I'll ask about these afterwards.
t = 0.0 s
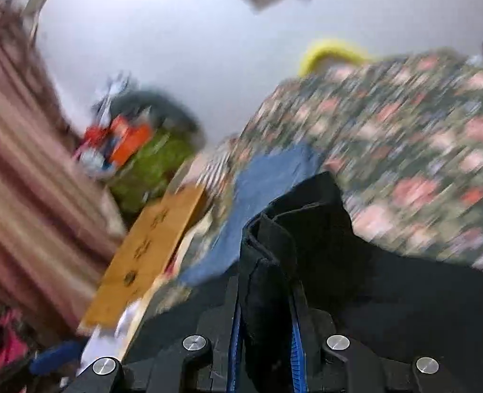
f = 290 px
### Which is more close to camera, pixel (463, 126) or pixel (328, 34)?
Pixel (463, 126)

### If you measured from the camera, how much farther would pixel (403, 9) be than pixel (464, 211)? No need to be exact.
~79 centimeters

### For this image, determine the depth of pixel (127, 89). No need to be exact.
~167 centimeters

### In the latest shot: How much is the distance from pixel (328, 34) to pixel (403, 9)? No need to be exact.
~42 centimeters

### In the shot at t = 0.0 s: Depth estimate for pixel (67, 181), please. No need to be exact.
~161 centimeters

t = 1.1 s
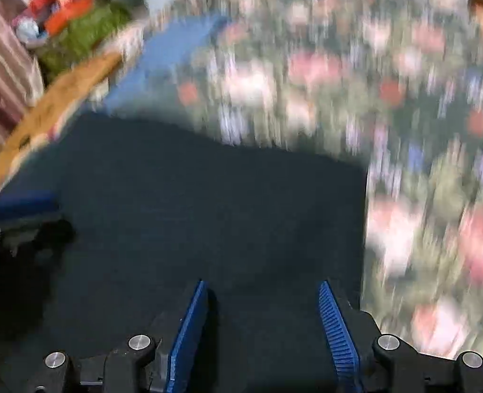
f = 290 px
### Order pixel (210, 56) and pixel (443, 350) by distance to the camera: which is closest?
Pixel (443, 350)

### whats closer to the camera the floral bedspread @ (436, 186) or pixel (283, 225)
Pixel (283, 225)

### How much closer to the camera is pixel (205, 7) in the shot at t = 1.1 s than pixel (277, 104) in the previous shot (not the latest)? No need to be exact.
22 centimeters

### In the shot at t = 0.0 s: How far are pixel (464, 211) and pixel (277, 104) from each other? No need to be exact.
~60 centimeters

